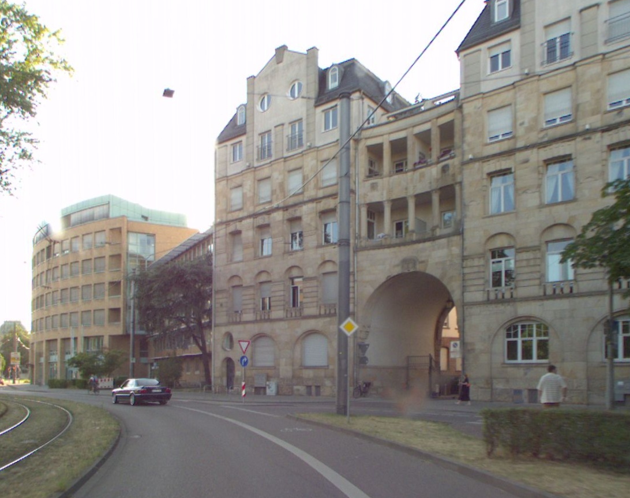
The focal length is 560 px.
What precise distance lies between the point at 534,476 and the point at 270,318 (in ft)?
114

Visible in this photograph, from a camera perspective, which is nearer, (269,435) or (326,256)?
(269,435)

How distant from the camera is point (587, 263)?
47.1 feet

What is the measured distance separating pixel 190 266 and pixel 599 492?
39.8 meters

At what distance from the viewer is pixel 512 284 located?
31257 mm

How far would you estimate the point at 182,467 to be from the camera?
8609mm

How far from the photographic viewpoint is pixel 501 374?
3076 cm

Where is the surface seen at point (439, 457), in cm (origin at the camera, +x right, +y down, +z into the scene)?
(203, 334, 881)

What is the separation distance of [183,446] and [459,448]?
573 centimetres

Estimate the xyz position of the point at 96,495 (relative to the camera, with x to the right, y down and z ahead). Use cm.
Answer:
(-284, 310, 660)

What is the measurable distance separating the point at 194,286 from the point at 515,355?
80.6 ft

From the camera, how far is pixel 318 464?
344 inches

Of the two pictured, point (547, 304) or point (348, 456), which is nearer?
point (348, 456)

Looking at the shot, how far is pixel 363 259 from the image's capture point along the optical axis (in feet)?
123

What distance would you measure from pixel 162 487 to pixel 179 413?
1520cm

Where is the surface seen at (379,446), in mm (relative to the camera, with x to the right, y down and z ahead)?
(1291, 3891, 10850)

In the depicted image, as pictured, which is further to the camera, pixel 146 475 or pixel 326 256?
pixel 326 256

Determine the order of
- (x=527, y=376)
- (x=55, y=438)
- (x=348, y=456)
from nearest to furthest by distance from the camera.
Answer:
1. (x=348, y=456)
2. (x=55, y=438)
3. (x=527, y=376)

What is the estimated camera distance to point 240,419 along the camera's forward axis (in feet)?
60.1

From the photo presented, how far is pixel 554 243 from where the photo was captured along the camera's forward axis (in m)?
31.0

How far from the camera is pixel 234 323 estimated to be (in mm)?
43112

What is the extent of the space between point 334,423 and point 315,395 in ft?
77.6

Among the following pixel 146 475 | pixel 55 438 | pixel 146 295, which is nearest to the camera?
pixel 146 475
